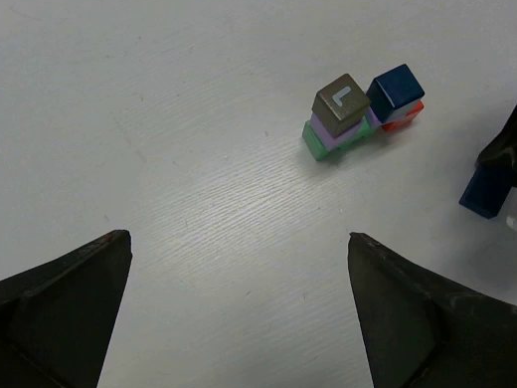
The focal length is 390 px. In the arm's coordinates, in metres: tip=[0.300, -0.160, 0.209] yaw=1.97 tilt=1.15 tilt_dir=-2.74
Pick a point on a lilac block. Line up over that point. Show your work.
Lilac block: at (328, 140)
Spot straight below the gripper: (245, 274)
Gap right in the picture ≈ 0.066 m
Gap up in the picture ≈ 0.101 m
Picture right, in the arm's axes = (cos(yaw), sin(yaw)) = (cos(1.97), sin(1.97)) = (-0.389, 0.921)
Picture up, in the arm's axes = (-sin(yaw), cos(yaw)) = (-0.921, -0.389)
Move = gap right * picture right + gap up * picture up = 0.066 * (-0.389, 0.921) + 0.101 * (-0.921, -0.389) = (-0.119, 0.021) m
Goal = tip + move = (0.300, -0.160) + (-0.119, 0.021) = (0.181, -0.139) m
Distance to move = sqrt((-0.119)^2 + 0.021^2) = 0.121 m
Lined up before moving (within 0.02 m)? 0.121 >= 0.02, so no
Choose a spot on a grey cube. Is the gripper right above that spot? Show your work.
Grey cube: at (341, 103)
Spot straight below the gripper: (245, 274)
Gap right in the picture ≈ 0.068 m
Gap up in the picture ≈ 0.113 m
Picture right, in the arm's axes = (cos(yaw), sin(yaw)) = (cos(1.97), sin(1.97)) = (-0.389, 0.921)
Picture up, in the arm's axes = (-sin(yaw), cos(yaw)) = (-0.921, -0.389)
Move = gap right * picture right + gap up * picture up = 0.068 * (-0.389, 0.921) + 0.113 * (-0.921, -0.389) = (-0.131, 0.019) m
Goal = tip + move = (0.300, -0.160) + (-0.131, 0.019) = (0.169, -0.141) m
Distance to move = sqrt((-0.131)^2 + 0.019^2) = 0.132 m
Lined up (within 0.02 m)? 0.132 >= 0.02, so no
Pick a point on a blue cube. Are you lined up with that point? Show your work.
Blue cube: at (394, 93)
Spot straight below the gripper: (245, 274)
Gap right in the picture ≈ 0.112 m
Gap up in the picture ≈ 0.130 m
Picture right, in the arm's axes = (cos(yaw), sin(yaw)) = (cos(1.97), sin(1.97)) = (-0.389, 0.921)
Picture up, in the arm's axes = (-sin(yaw), cos(yaw)) = (-0.921, -0.389)
Move = gap right * picture right + gap up * picture up = 0.112 * (-0.389, 0.921) + 0.130 * (-0.921, -0.389) = (-0.163, 0.053) m
Goal = tip + move = (0.300, -0.160) + (-0.163, 0.053) = (0.137, -0.107) m
Distance to move = sqrt((-0.163)^2 + 0.053^2) = 0.171 m
Lined up (within 0.02 m)? 0.171 >= 0.02, so no
